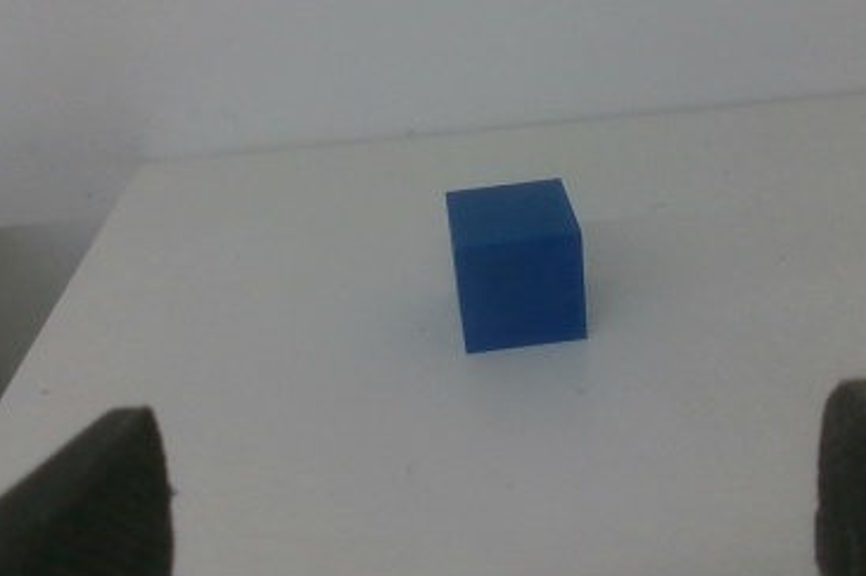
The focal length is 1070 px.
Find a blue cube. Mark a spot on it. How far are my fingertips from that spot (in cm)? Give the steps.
Where the fingertips would meet: at (501, 478), depth ~ 11.9 cm
Blue cube: at (518, 238), depth ~ 41.3 cm
Forward = object depth - fingertip depth = 41.3 - 11.9 = 29.4 cm
Right of the fingertips ~ 1.6 cm
Down from the fingertips ~ -1.6 cm
Distance = sqrt(forward**2 + right**2 + down**2) = sqrt(29.4**2 + 1.6**2 + (-1.6)**2) = 29.5 cm
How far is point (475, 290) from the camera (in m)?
0.423
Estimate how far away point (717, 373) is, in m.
0.417
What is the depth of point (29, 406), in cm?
44.4
